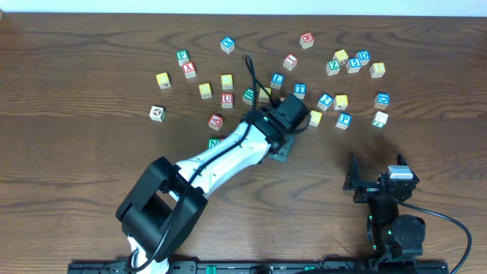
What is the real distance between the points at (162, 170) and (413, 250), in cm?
43.6
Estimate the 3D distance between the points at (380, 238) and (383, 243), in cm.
1.1
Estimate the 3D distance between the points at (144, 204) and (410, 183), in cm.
53.5
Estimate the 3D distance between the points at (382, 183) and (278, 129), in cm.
26.2
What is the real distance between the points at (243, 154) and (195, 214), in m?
0.14
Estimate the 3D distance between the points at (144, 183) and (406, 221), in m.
0.45
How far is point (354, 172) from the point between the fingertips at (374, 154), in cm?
8.1
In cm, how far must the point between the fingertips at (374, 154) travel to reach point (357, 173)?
8.1
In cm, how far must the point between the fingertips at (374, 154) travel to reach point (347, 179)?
8.2
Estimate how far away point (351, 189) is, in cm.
73.2
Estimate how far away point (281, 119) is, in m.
0.66
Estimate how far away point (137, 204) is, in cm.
46.8
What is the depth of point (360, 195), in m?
0.70
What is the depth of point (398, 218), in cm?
60.5
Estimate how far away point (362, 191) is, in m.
0.70
